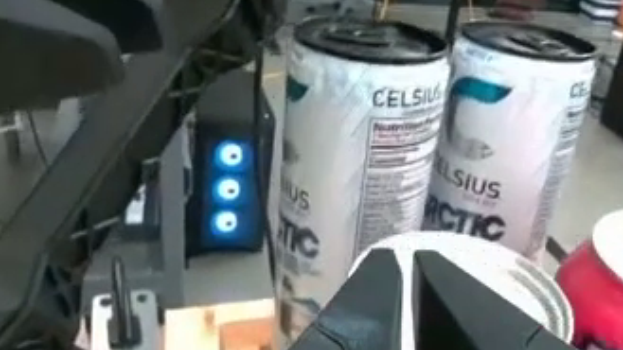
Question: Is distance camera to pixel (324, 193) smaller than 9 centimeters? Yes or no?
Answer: no

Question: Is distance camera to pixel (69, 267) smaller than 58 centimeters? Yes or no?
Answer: yes

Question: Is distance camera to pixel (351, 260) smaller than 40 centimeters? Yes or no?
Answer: yes

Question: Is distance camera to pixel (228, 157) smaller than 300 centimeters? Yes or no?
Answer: yes

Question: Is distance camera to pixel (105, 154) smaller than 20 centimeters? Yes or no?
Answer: no

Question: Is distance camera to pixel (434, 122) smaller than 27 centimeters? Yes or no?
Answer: yes

